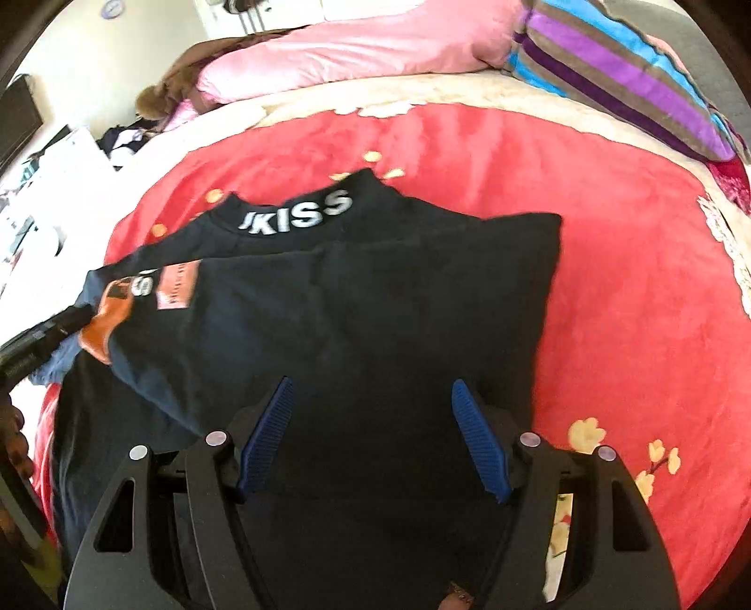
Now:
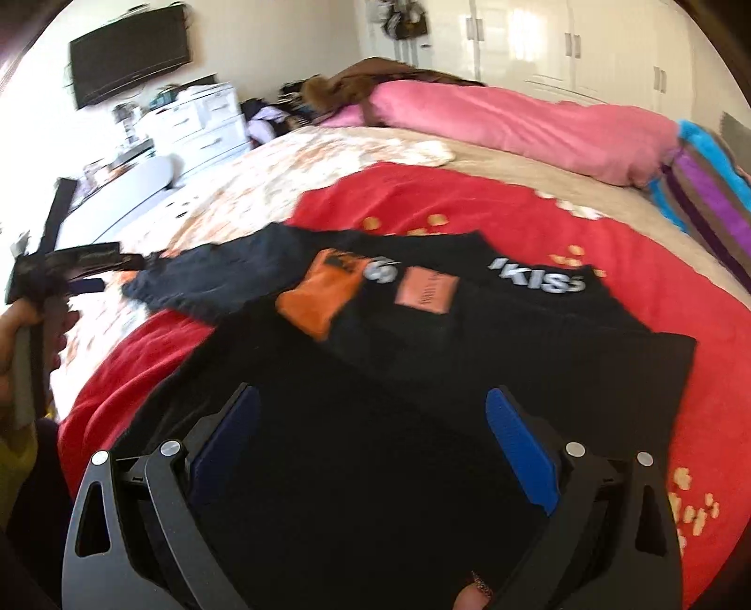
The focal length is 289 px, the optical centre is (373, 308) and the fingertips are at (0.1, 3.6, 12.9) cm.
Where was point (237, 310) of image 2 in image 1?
[71, 366]
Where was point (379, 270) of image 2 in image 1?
[140, 284]
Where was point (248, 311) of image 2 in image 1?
[77, 363]
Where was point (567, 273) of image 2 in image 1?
[321, 195]
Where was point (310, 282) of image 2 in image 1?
[97, 317]
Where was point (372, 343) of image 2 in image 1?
[129, 359]
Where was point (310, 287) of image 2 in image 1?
[97, 322]
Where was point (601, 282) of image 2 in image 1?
[391, 184]
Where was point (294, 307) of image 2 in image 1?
[93, 346]
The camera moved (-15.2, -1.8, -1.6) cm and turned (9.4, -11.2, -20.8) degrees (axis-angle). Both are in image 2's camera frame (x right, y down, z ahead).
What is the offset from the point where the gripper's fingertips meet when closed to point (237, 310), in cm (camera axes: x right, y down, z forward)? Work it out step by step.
Match in image 1: (71, 366)
Lens distortion: too large to triangulate
Depth by eye ≈ 22.4 cm
Right of the camera ≈ -11.5 cm
Down from the camera ≈ 0.1 cm
Offset = (right, down, depth) − fingertips = (-11.5, 0.1, 22.4) − (0.1, 3.6, 12.9) = (-11.6, -3.5, 9.5) cm
Would closing now pinch that exact spot? no
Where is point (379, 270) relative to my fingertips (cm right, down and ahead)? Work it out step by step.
Match in image 1: (140, 284)
Lens distortion: too large to triangulate
Depth by eye ≈ 25.0 cm
Right of the camera = (x − centre x) × depth / focal length = (379 − 373) × 25.0 / 289 = 0.5 cm
Down from the camera = (y − centre y) × depth / focal length = (270 − 308) × 25.0 / 289 = -3.3 cm
Offset = (right, down, depth) − fingertips = (0.5, -3.3, 25.0) − (0.1, 3.6, 12.9) = (0.4, -6.9, 12.1) cm
Would closing now pinch that exact spot? no
